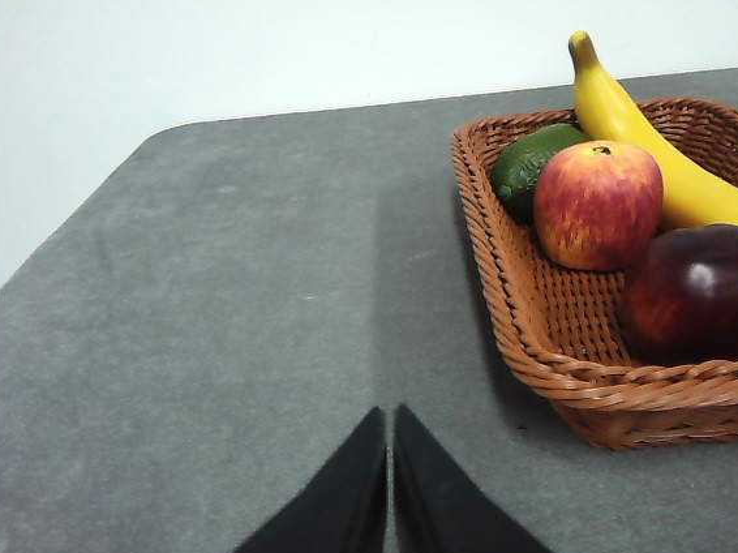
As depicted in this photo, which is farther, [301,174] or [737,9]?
[737,9]

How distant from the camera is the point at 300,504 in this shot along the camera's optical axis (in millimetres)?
85

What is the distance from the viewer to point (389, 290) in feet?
1.22

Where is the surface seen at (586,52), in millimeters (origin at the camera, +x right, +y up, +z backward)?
(140, 144, -380)

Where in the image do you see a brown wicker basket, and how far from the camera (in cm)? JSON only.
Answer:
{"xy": [557, 360], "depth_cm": 20.9}

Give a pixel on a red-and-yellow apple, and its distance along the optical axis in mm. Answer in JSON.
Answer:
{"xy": [599, 202], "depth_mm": 308}

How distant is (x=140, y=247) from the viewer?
45.9 cm

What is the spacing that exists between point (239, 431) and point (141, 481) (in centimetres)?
4.6

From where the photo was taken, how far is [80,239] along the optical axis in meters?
0.48

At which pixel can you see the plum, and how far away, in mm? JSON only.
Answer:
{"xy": [703, 292], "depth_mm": 233}

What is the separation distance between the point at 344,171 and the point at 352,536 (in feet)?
1.59

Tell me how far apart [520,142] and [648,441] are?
0.711 feet

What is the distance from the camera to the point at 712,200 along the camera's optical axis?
32.4 cm

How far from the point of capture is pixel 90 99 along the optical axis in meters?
0.71

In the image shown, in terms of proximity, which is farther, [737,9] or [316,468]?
[737,9]

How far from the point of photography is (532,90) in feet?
2.27

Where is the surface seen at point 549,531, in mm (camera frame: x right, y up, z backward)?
(69, -97, -223)

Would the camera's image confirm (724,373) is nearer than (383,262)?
Yes

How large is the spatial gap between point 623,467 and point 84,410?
26.1cm

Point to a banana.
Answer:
[642,138]

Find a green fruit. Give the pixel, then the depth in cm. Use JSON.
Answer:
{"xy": [531, 163], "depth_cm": 37.1}

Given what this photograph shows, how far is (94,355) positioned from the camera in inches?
13.77
